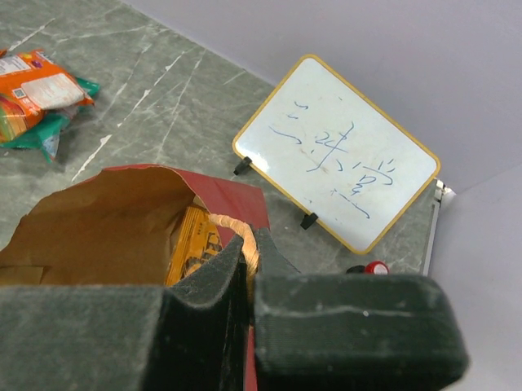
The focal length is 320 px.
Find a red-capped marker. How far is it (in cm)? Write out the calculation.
Pixel: (378, 266)
Edge pixels: (365, 267), (387, 267)
Size in pixels = 387 - 365 = 22 px
Real size ≈ 3.4 cm
Distance from the camera = focal length * real size / size in pixels = 320 * 3.4 / 22 = 49.5 cm
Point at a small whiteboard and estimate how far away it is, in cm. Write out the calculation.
Pixel: (325, 146)
Edge pixels: (268, 98), (403, 211)
Size in pixels = sqrt((403 - 268)^2 + (211 - 98)^2) = 176 px
Real size ≈ 29.6 cm
Distance from the camera = focal length * real size / size in pixels = 320 * 29.6 / 176 = 53.8 cm
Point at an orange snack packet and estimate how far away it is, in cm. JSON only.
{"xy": [35, 85], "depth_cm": 45.0}
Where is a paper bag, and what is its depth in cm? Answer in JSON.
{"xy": [108, 230], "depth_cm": 38.8}
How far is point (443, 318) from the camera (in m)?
0.03
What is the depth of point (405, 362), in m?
0.03
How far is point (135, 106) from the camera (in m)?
0.56
